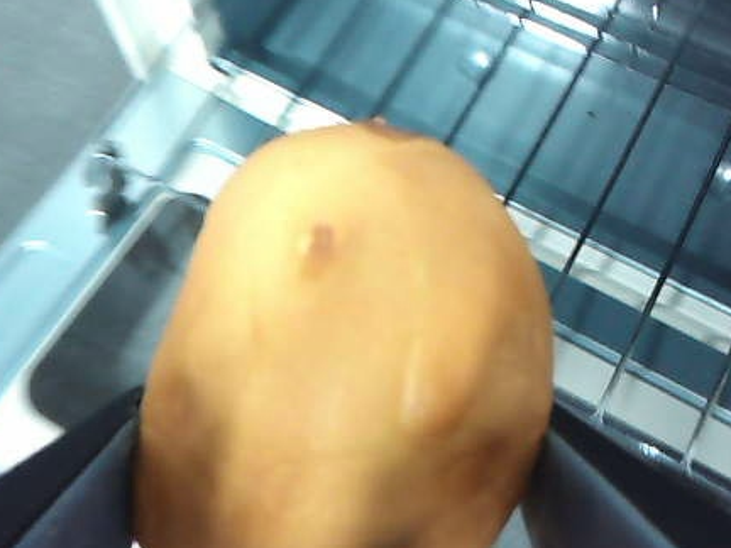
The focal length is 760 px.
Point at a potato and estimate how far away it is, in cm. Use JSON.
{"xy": [346, 416], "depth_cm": 8.6}
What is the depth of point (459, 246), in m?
0.094
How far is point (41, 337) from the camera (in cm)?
25.3
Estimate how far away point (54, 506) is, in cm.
9.0
